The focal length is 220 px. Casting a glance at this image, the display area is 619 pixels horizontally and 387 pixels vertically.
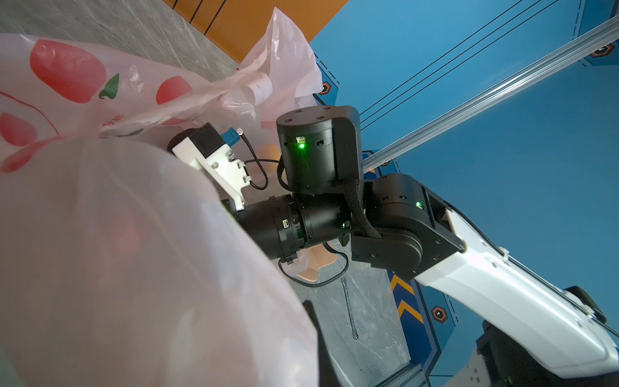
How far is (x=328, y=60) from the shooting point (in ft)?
2.09

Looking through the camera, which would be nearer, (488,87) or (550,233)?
(550,233)

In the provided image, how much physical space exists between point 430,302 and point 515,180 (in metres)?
0.46

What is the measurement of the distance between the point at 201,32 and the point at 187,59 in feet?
0.48

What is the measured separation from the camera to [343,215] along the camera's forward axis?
205mm

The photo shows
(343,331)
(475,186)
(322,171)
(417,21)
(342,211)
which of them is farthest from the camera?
(475,186)

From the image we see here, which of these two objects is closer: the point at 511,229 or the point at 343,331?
the point at 343,331

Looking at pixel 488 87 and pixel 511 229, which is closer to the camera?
pixel 511 229

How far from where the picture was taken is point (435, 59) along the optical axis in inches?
26.52

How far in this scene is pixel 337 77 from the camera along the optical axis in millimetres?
686

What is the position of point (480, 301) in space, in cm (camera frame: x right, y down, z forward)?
(15.7, 9.1, 19.0)

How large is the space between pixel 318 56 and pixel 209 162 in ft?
1.81

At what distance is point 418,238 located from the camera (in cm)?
16.9

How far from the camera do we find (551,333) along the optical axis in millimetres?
184

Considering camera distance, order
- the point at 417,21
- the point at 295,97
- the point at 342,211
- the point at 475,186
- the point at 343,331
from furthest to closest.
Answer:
the point at 475,186 > the point at 417,21 > the point at 343,331 > the point at 295,97 > the point at 342,211

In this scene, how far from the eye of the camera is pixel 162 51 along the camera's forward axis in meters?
0.40

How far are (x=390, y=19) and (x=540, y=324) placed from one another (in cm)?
65.5

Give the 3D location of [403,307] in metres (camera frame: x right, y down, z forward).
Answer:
(0.363, 0.394, 0.773)

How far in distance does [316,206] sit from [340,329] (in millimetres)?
400

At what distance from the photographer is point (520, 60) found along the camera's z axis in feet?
2.31

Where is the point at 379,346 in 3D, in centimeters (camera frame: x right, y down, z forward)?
(20.6, 38.8, 57.2)

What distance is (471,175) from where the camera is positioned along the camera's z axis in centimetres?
77.1

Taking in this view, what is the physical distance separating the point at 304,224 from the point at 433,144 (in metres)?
0.90
